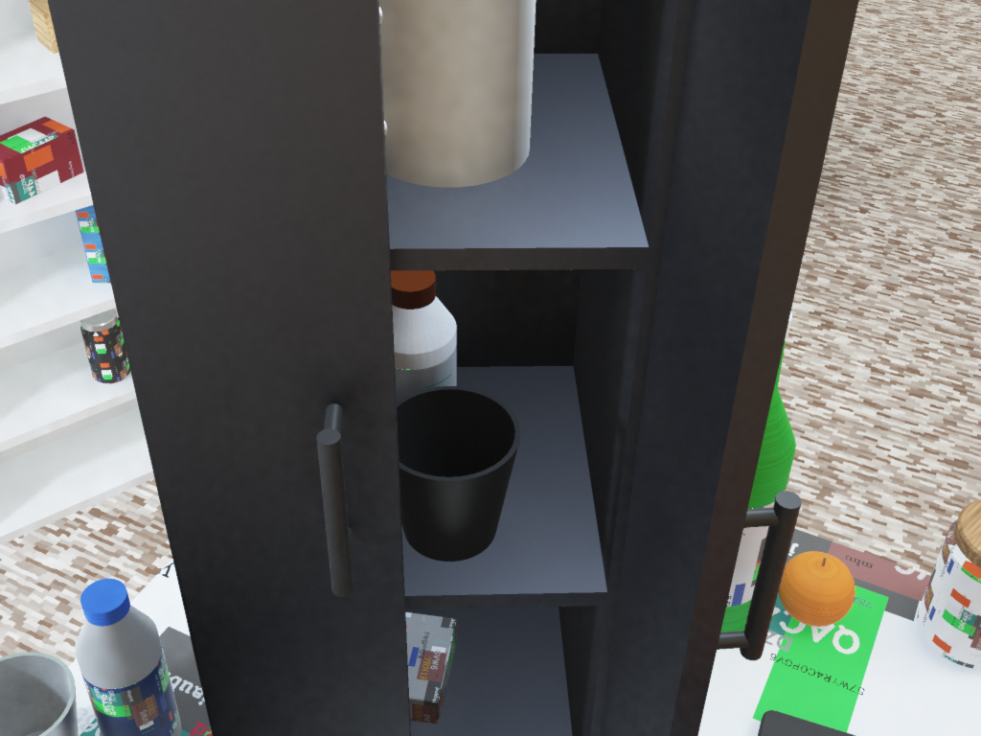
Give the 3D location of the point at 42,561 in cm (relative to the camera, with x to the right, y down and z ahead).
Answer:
(-75.1, 32.3, 196.5)

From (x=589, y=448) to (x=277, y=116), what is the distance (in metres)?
0.35

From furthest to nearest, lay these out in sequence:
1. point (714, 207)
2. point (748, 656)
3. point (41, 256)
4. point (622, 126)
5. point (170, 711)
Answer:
point (41, 256)
point (170, 711)
point (622, 126)
point (748, 656)
point (714, 207)

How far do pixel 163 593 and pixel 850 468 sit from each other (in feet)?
4.99

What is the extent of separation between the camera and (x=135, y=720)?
82.3 cm

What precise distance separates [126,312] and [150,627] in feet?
1.19

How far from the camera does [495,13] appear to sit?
0.52 m

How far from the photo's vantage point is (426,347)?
709mm

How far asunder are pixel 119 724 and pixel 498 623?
11.77 inches

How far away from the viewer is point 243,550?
2.031ft

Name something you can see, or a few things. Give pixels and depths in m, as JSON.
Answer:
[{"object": "bottle", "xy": [124, 665], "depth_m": 0.789}, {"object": "mug", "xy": [456, 88], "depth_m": 0.534}]

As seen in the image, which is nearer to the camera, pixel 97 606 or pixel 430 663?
pixel 97 606

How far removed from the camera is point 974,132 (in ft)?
10.61

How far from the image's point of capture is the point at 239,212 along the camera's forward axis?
491 millimetres

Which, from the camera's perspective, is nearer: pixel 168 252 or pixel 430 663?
pixel 168 252

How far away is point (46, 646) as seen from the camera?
6.000 ft

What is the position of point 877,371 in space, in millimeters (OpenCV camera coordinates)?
(792, 7, 2402)

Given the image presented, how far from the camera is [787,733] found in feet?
2.87
